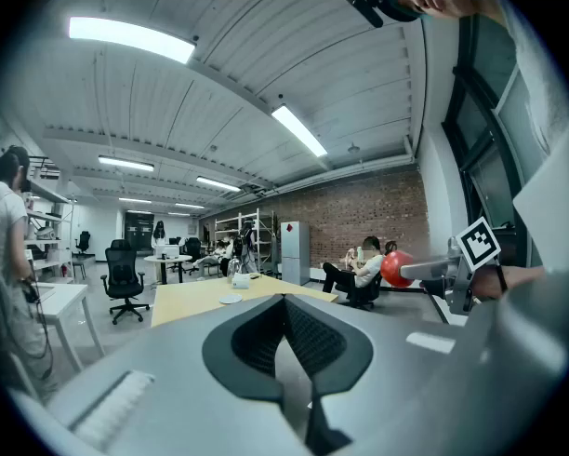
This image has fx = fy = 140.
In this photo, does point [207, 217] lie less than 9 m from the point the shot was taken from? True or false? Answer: true
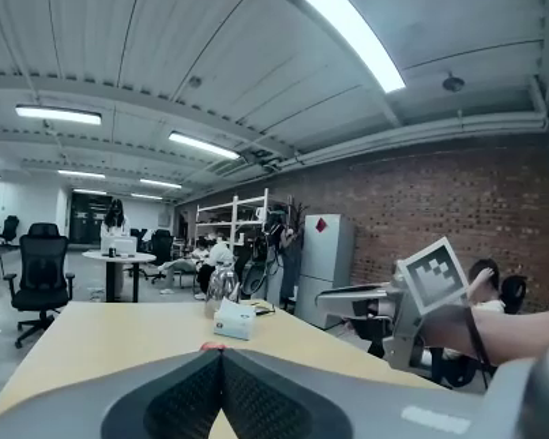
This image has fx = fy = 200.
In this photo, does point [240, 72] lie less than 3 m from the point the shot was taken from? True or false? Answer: true
